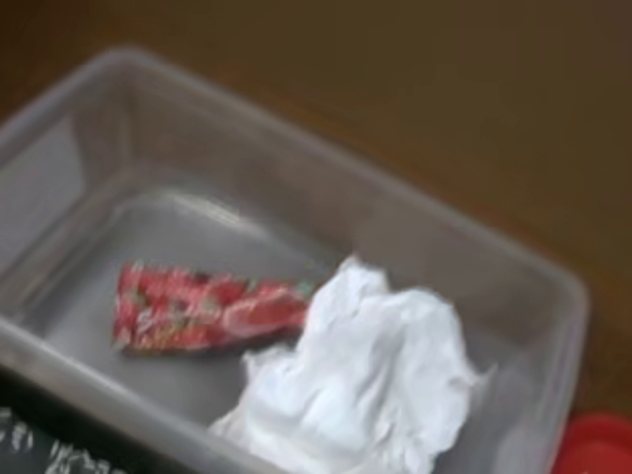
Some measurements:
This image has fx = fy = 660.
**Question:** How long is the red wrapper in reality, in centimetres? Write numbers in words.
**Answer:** eleven centimetres

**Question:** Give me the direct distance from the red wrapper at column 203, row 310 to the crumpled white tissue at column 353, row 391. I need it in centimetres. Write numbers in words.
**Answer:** eleven centimetres

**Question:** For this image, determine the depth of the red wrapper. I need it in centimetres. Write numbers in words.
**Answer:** forty-one centimetres

